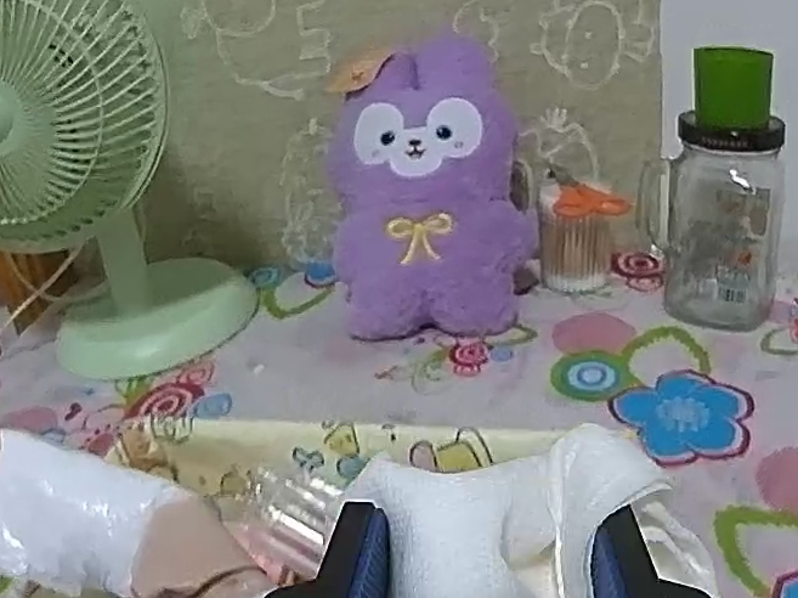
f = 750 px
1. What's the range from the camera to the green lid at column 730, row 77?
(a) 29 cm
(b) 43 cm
b
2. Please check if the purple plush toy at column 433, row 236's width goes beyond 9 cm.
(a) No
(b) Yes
b
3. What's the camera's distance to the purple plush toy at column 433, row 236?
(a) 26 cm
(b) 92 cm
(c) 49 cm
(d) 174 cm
c
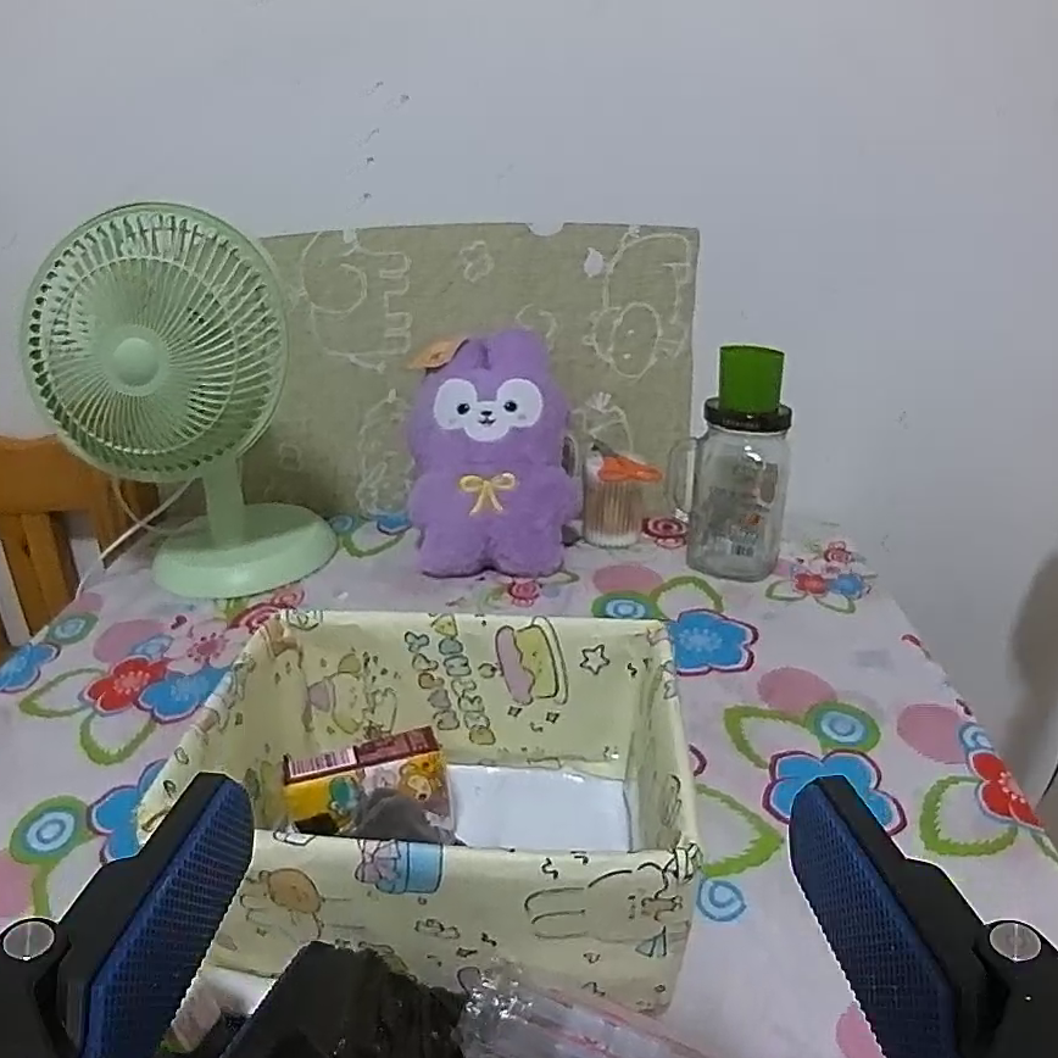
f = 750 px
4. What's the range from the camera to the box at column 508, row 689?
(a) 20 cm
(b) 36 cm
b
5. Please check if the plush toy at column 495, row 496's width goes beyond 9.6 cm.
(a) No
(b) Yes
b
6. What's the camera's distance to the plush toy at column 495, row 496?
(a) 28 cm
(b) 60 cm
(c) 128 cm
b
